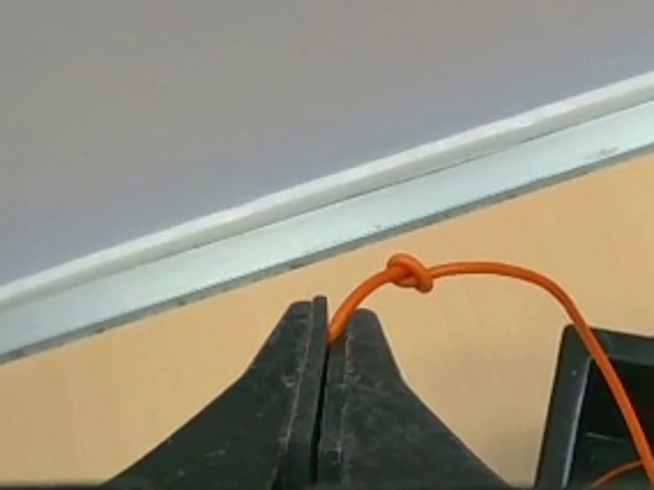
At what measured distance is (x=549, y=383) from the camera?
33.5 cm

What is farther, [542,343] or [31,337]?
[31,337]

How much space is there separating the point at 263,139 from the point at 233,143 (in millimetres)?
12

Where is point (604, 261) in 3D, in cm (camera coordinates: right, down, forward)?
(11.0, 0.6, 35.2)

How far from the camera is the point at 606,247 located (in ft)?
1.163

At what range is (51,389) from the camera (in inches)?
14.79

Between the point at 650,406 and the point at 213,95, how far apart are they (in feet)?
0.607

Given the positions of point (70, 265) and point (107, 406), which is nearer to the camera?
point (107, 406)

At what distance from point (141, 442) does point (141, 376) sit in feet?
0.091

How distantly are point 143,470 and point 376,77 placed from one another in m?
0.277

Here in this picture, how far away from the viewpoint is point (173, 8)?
0.946ft

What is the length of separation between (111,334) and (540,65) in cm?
21.0

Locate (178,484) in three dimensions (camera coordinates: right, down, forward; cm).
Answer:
(-1.3, 2.0, 7.8)

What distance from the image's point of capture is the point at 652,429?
293mm

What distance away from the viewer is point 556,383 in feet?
0.848

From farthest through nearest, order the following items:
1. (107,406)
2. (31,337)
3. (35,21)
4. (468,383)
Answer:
(31,337) → (107,406) → (468,383) → (35,21)

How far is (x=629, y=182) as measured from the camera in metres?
0.366

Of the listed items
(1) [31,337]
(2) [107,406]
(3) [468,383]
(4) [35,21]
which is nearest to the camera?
(4) [35,21]

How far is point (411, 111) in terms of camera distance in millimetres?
371

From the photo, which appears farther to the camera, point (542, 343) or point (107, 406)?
point (107, 406)

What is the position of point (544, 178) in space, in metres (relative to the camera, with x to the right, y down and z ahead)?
(0.093, -0.029, 0.382)

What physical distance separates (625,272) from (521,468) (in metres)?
0.088

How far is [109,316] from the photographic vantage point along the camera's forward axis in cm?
39.1
